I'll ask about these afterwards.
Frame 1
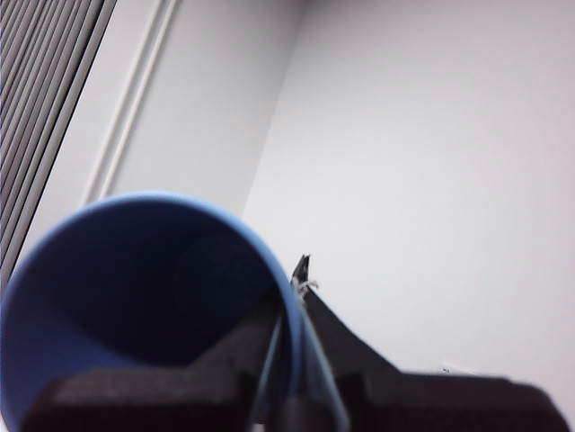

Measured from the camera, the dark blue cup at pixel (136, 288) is 6.5 inches away.
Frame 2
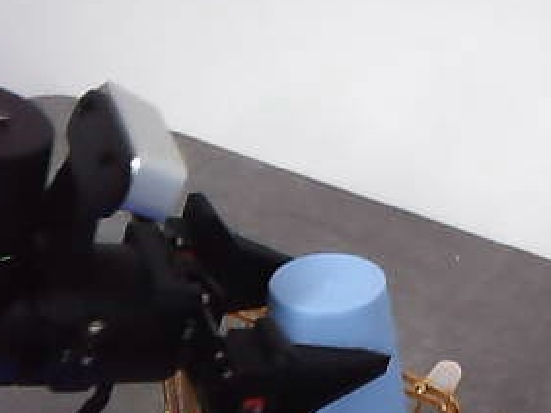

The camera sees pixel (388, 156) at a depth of 38.2 inches.
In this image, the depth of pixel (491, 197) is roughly 36.2 inches.
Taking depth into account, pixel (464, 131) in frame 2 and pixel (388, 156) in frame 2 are 4.0 inches apart.
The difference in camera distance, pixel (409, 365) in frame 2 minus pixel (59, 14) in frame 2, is -14.8 inches.
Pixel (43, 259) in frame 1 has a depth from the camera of 4.8 inches.
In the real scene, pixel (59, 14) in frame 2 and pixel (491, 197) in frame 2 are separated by 22.8 inches, point to point.
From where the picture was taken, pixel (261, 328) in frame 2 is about 15.2 inches away.
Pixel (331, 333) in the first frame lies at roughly 3.8 inches from the camera.
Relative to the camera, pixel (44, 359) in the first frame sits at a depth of 4.8 inches.
